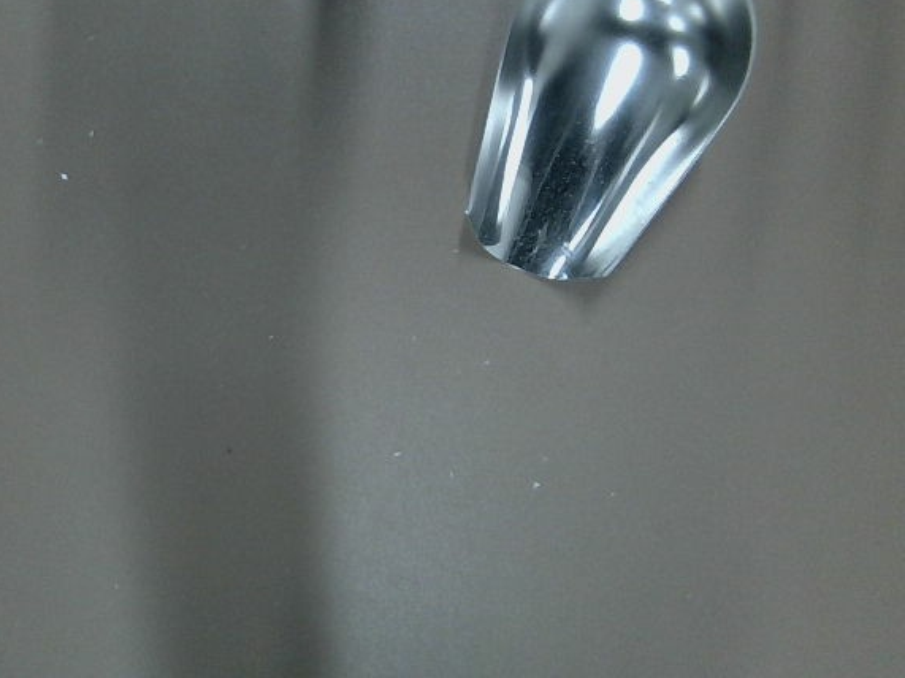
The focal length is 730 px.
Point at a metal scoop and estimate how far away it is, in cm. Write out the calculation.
Position in the image: (610, 92)
Edges: (507, 36), (699, 158)
Apparent span = √((699 − 507)² + (158 − 36)²) = 227 px
True span ≈ 9.8 cm
Depth = focal length × true span ÷ apparent span = 730 × 9.8 ÷ 227 = 31.5 cm
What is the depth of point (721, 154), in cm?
33.6
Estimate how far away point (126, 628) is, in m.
0.355
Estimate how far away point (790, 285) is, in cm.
34.2
